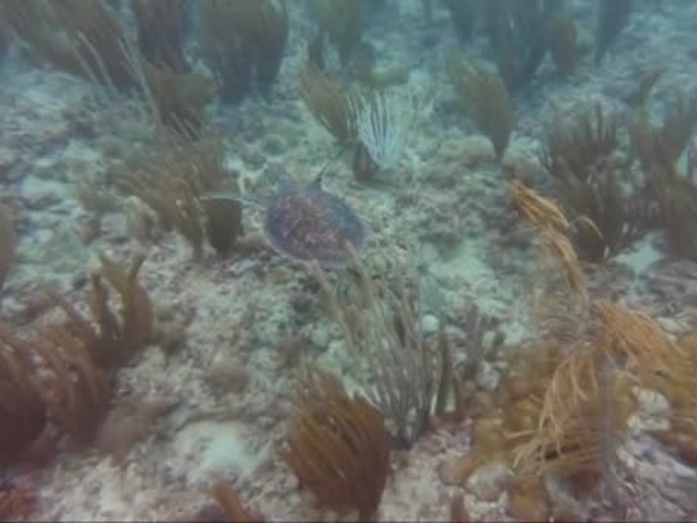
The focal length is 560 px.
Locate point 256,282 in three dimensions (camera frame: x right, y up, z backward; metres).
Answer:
(-0.58, -0.13, -3.52)

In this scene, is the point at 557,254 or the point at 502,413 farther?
the point at 557,254

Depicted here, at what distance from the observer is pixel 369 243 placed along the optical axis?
146 inches

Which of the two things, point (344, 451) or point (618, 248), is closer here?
point (344, 451)

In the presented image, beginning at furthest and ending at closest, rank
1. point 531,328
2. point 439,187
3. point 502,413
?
1. point 439,187
2. point 531,328
3. point 502,413

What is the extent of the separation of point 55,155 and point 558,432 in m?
4.29

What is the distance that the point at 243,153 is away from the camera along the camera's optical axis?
16.3ft

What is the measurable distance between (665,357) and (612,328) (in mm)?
256

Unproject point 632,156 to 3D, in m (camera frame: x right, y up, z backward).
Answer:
(2.46, 0.91, -4.80)

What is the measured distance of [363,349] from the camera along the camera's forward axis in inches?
120

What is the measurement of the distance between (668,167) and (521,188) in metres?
1.93

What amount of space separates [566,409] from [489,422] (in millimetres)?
381

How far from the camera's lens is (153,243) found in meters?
3.81

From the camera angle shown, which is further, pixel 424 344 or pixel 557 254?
pixel 557 254

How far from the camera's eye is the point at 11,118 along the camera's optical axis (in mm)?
4838

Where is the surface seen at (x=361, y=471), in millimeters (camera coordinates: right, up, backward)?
(53, -842, -2238)

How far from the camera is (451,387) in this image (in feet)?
9.53

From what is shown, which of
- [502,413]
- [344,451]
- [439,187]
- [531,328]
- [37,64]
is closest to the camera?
[344,451]

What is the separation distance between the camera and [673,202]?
3840mm

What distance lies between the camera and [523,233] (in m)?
4.07

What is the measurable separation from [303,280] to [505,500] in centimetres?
173

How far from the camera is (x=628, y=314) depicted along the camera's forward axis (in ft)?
8.80

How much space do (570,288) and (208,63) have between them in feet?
13.9
